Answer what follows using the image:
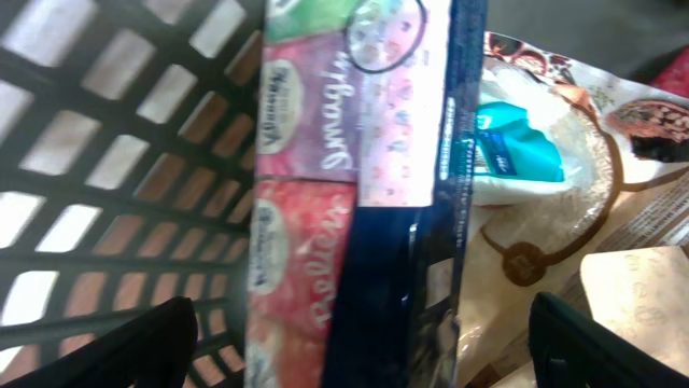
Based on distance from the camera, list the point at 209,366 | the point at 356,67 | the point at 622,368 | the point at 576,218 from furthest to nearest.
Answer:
1. the point at 209,366
2. the point at 576,218
3. the point at 356,67
4. the point at 622,368

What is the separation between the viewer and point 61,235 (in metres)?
0.142

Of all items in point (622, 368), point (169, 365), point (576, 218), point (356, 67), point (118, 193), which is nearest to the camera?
point (622, 368)

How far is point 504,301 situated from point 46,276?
0.214 metres

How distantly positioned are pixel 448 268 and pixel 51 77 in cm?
14.3

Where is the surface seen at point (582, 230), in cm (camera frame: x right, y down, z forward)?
(12.1, 1.8, 17.8)

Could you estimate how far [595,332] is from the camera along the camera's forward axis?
0.241 ft

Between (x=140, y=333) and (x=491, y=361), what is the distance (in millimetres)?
169

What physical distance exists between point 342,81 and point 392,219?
4.7 cm

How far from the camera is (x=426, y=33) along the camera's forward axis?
0.337 ft

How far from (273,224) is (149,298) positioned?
0.400 ft

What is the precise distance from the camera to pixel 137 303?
0.625 ft

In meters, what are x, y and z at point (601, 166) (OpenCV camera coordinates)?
(0.131, -0.014, 0.178)

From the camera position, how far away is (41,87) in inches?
4.28

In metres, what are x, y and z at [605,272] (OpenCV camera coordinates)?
(0.073, 0.022, 0.098)

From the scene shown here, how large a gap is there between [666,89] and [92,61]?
274 mm

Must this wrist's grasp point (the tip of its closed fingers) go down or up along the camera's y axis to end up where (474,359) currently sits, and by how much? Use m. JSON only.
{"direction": "down", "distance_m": 0.053}

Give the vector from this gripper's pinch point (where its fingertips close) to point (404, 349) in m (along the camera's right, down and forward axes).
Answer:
(0.018, 0.013, 0.009)

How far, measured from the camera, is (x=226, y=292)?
25.0cm

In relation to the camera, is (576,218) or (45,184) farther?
(576,218)

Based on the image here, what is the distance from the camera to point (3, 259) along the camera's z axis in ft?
0.423

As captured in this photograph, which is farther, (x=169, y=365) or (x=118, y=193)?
(x=118, y=193)

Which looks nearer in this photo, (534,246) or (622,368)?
(622,368)

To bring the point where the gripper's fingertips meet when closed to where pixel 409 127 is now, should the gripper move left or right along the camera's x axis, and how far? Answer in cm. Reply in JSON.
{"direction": "right", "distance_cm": 1.9}

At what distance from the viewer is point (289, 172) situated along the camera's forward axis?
0.123 meters

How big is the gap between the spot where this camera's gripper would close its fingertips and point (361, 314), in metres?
0.015

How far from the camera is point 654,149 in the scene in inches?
6.92
